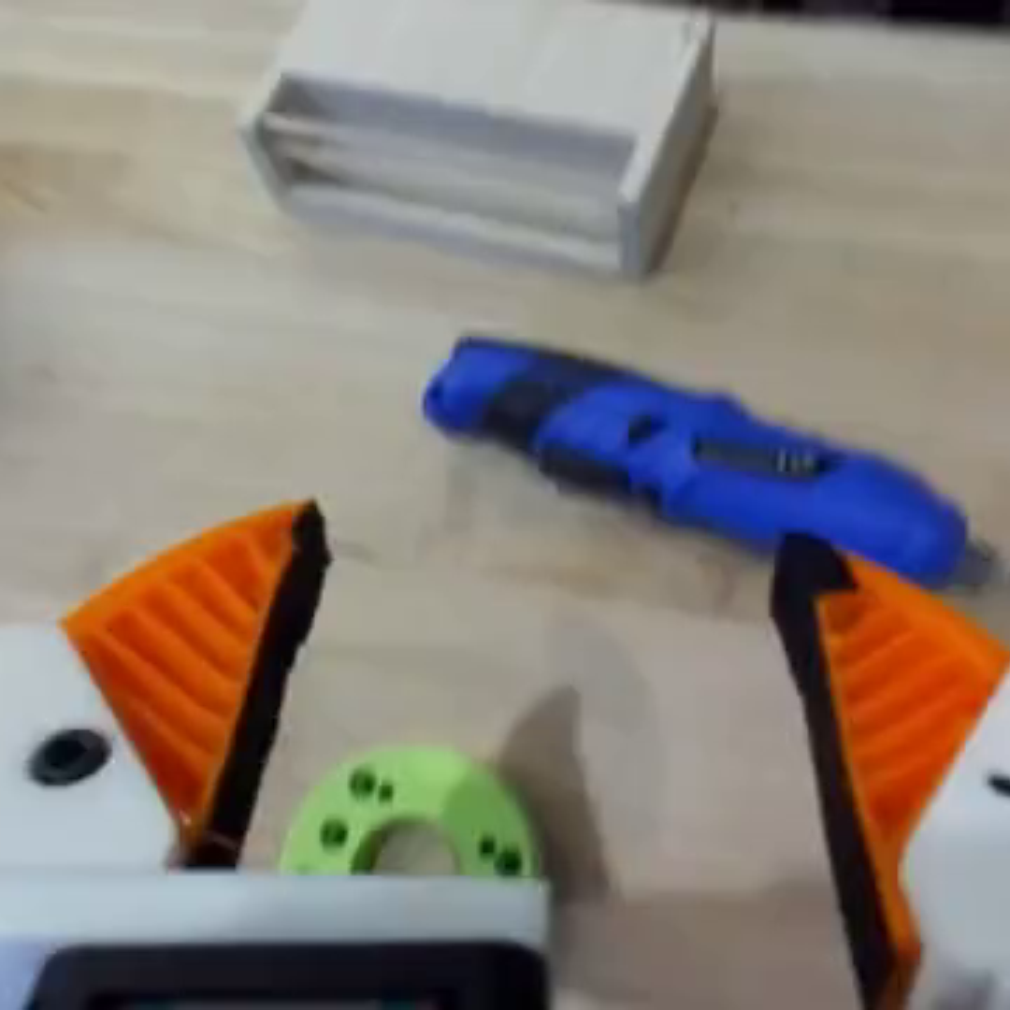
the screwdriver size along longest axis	22.0cm
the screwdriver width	4.8cm
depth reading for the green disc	34.3cm
